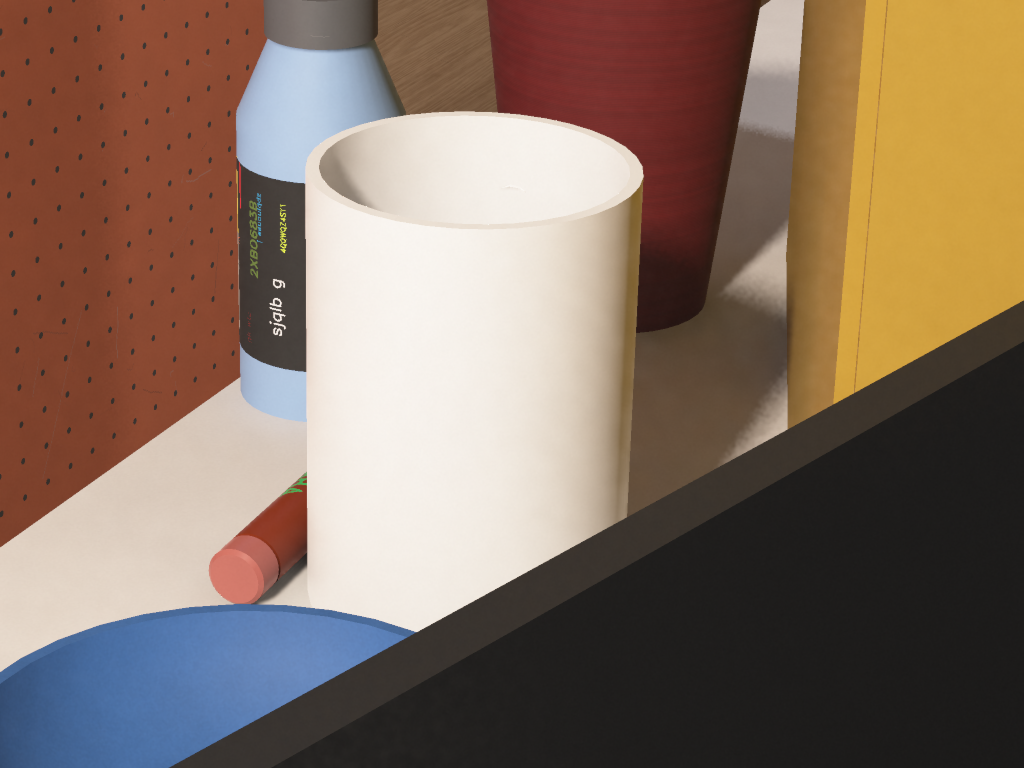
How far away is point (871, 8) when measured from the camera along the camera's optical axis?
0.479m

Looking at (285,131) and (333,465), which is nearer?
(333,465)

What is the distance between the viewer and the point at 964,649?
1.346ft

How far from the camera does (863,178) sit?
1.614 feet

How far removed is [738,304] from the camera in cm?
84.1

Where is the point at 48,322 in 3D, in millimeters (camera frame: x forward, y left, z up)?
(1156, 192, 25)

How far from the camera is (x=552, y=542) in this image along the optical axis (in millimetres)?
635

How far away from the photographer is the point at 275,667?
0.604 metres

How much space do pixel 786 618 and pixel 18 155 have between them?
0.789 metres

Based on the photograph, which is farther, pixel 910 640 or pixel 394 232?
pixel 394 232

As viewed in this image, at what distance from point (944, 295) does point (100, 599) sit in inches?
10.01

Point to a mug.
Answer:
[464,355]

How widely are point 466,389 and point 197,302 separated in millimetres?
666

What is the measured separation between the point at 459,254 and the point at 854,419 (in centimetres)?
23.8

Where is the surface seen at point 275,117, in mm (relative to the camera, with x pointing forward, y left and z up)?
(728, 62, 69)

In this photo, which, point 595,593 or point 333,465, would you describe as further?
point 333,465

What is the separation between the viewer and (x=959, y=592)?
403mm

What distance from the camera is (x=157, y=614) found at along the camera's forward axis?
60.2 centimetres
